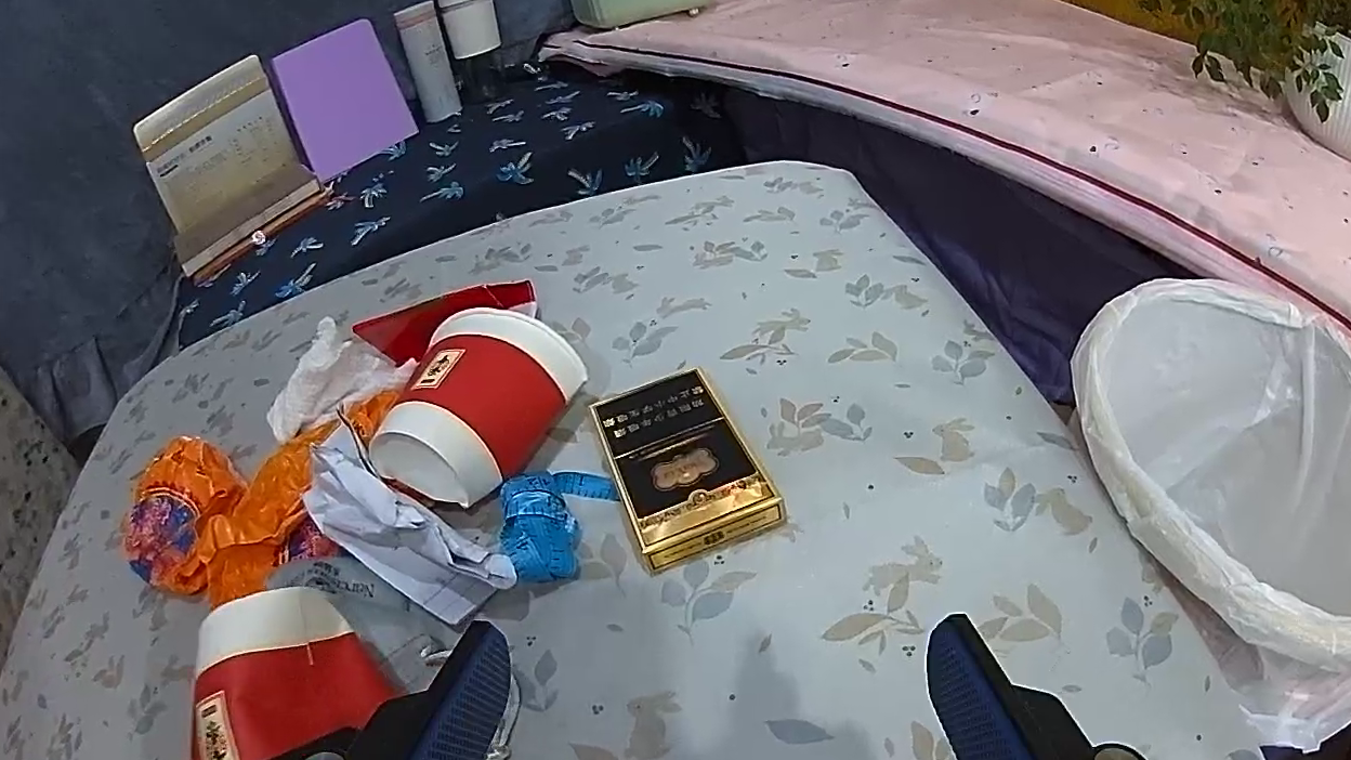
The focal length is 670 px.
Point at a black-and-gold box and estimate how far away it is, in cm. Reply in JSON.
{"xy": [690, 469], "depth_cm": 26.0}
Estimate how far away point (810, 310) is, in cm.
34.4
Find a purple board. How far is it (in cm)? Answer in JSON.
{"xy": [343, 95], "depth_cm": 73.5}
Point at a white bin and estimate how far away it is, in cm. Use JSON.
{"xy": [1269, 480], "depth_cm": 34.2}
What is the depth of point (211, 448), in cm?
30.7
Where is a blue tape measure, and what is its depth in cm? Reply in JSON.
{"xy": [543, 523], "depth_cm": 24.9}
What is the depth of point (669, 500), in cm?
25.1
